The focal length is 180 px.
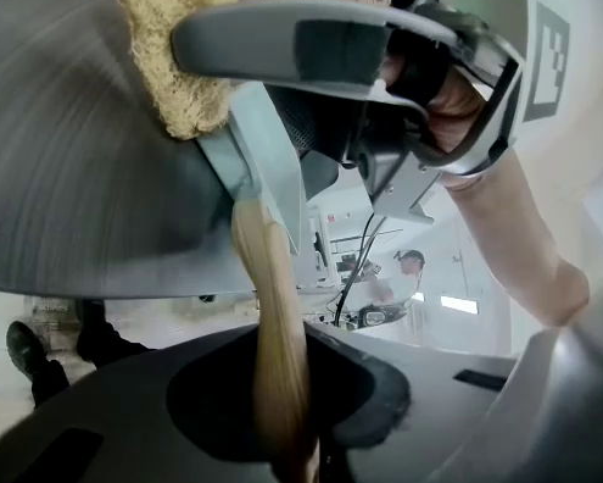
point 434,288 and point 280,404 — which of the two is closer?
point 280,404

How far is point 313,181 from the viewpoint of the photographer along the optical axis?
3.611ft

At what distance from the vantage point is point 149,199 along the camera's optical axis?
0.063 metres

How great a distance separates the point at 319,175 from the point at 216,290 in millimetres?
1097

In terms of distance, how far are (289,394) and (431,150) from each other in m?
0.129

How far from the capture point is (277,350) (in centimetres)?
7.6

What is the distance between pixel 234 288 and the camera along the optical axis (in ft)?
0.428

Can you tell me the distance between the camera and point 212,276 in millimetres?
105

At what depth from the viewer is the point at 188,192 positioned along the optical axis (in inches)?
3.57

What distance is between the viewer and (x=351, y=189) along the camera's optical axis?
1350 millimetres

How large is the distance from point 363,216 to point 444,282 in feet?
9.393

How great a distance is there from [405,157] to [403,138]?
1.1 cm

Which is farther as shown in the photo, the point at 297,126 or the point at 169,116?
the point at 297,126

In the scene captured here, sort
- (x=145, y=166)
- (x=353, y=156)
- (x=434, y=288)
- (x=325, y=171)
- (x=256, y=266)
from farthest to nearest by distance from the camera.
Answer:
(x=434, y=288)
(x=325, y=171)
(x=353, y=156)
(x=256, y=266)
(x=145, y=166)

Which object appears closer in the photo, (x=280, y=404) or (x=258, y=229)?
(x=280, y=404)

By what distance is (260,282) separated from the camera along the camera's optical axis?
3.64 inches

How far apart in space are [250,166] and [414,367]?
0.139m

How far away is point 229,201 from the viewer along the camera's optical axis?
140 millimetres

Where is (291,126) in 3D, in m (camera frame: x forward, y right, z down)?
(0.107, -0.005, -0.075)

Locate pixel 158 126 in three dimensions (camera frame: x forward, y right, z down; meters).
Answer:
(0.068, -0.072, -0.060)

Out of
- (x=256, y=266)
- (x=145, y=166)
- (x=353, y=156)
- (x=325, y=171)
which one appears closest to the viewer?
(x=145, y=166)

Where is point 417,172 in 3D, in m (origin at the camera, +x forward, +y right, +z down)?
(0.095, 0.067, -0.039)

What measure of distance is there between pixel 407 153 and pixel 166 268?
133 mm
